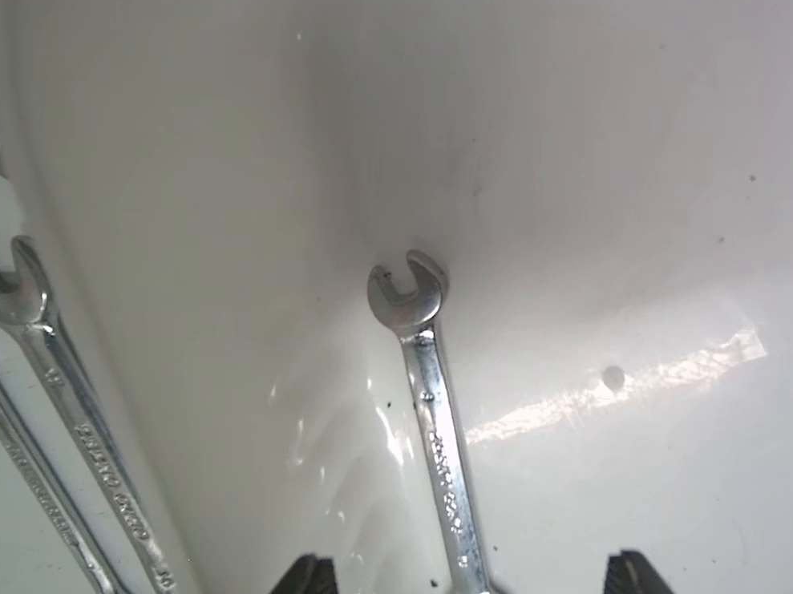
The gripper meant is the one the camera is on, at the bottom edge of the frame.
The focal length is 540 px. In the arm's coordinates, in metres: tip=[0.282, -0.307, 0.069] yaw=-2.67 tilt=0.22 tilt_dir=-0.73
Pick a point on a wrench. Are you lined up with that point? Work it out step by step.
Wrench: pixel (439, 439)
Spot straight below the gripper: (491, 412)
Gap right in the image ≈ -0.014 m
Gap up in the image ≈ -0.008 m
Image right, in the arm's axes = (cos(yaw), sin(yaw)) = (cos(-2.67), sin(-2.67)) = (-0.891, -0.454)
Image up, in the arm's axes = (-sin(yaw), cos(yaw)) = (0.454, -0.891)
Move = gap right · image right + gap up · image up = -0.014 · (-0.891, -0.454) + (-0.008) · (0.454, -0.891) = (0.009, 0.013) m
Target = tip + move = (0.282, -0.307) + (0.009, 0.013) = (0.291, -0.294) m
Distance to move = √(0.009² + 0.013²) = 0.016 m
Lined up (within 0.02 m)? 0.016 < 0.02, so yes
